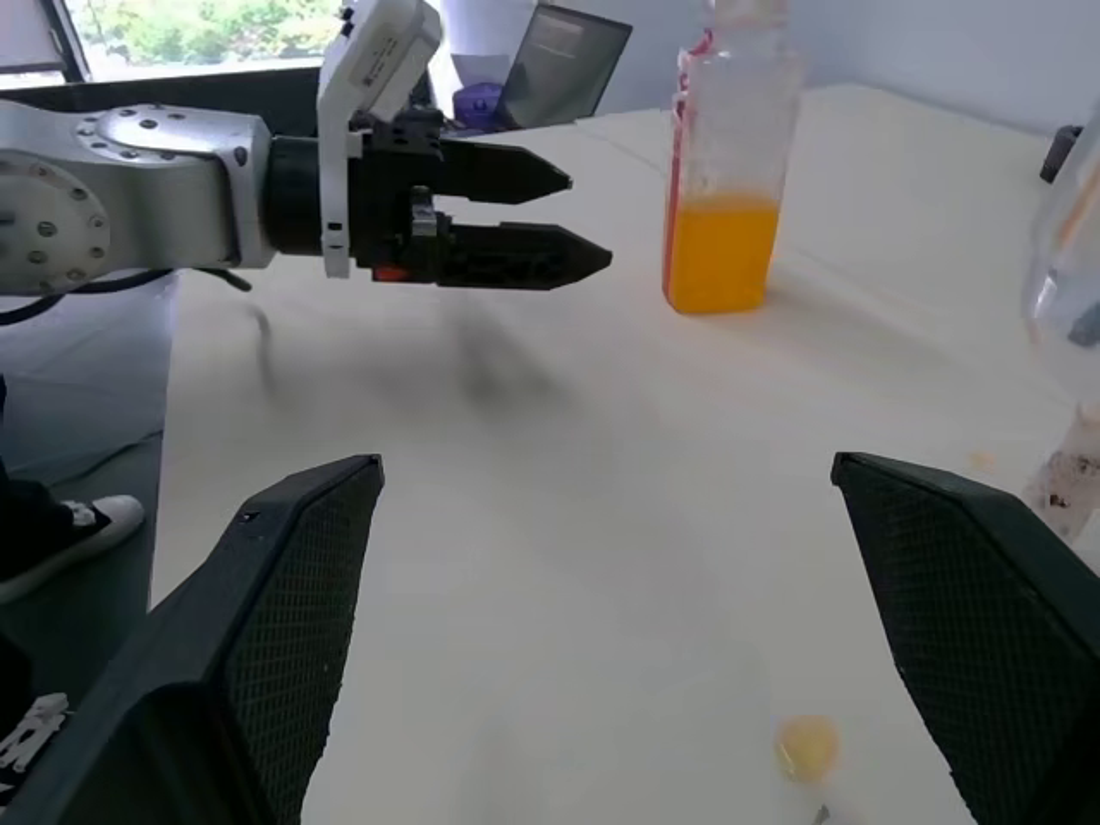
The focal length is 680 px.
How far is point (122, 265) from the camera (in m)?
0.27
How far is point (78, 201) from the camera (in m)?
0.25
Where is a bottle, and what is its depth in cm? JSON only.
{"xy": [734, 110], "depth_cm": 31.6}
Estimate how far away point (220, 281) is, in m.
0.44
